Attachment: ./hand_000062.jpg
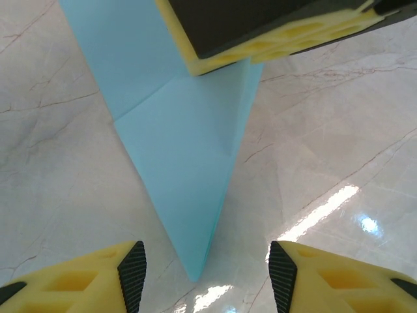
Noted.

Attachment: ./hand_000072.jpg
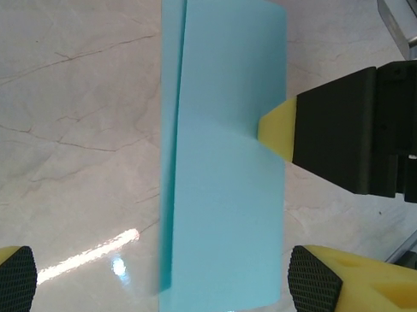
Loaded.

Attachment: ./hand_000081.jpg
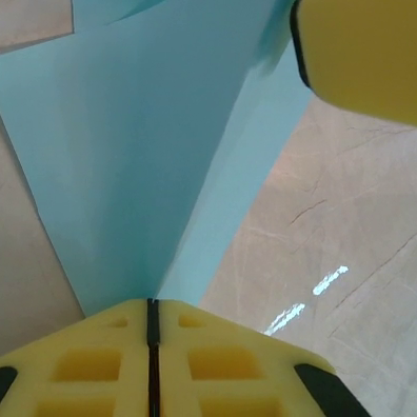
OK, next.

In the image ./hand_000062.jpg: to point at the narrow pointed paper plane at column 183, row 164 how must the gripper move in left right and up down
Left by 0.012 m; up by 0.011 m.
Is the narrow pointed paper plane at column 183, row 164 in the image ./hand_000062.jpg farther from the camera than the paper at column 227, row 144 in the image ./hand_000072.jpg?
Nope.
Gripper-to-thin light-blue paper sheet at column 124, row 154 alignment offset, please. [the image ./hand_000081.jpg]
Left by 0.006 m; up by 0.034 m.
